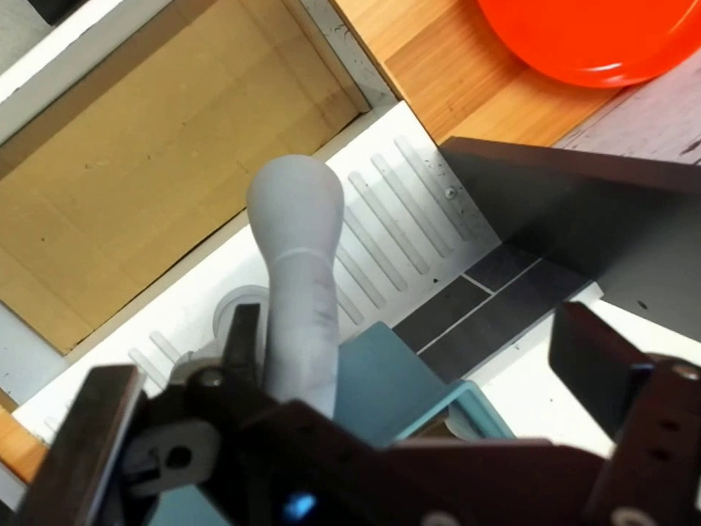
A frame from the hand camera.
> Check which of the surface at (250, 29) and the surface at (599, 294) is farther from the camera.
The surface at (250, 29).
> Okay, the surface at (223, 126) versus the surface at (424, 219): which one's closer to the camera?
The surface at (424, 219).
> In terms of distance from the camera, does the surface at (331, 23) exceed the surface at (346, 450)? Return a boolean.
True
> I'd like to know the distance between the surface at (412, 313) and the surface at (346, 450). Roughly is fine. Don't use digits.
Twenty-nine centimetres.
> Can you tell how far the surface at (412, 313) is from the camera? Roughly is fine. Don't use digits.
Thirty-seven centimetres.
